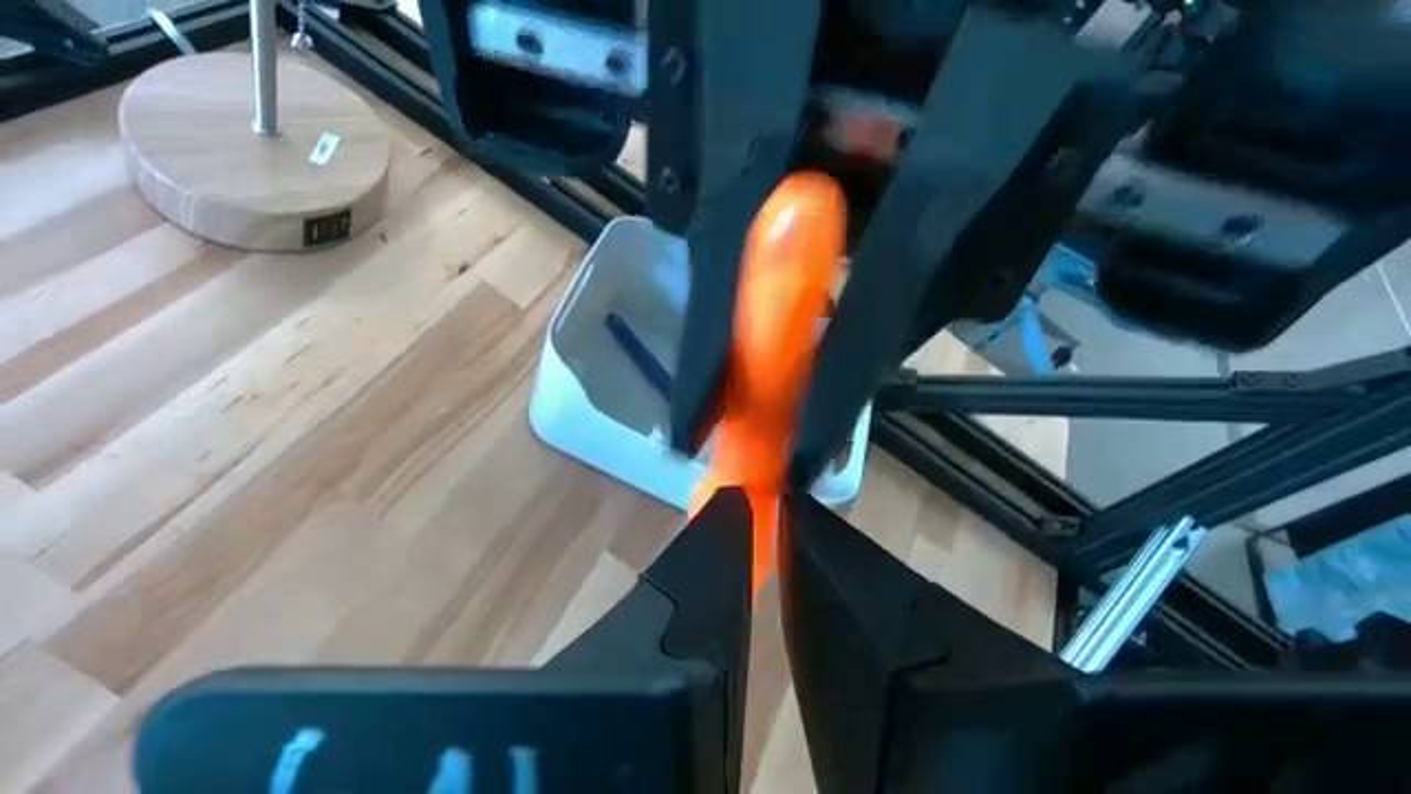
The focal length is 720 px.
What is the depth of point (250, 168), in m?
0.403
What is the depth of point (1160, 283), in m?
0.152
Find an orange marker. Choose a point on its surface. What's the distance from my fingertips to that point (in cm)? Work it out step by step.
Where the fingertips would meet: pixel (777, 528), depth: about 11.0 cm
Orange marker: pixel (796, 245), depth: about 9.9 cm
Ahead = object depth - fingertip depth = 9.9 - 11.0 = -1.1 cm
Right of the fingertips: about 0.2 cm
Down from the fingertips: about -4.1 cm
Straight-line distance = sqrt(ahead^2 + right^2 + down^2) = sqrt((-1.1)^2 + 0.2^2 + (-4.1)^2) = 4.2 cm
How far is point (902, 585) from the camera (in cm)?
7.4
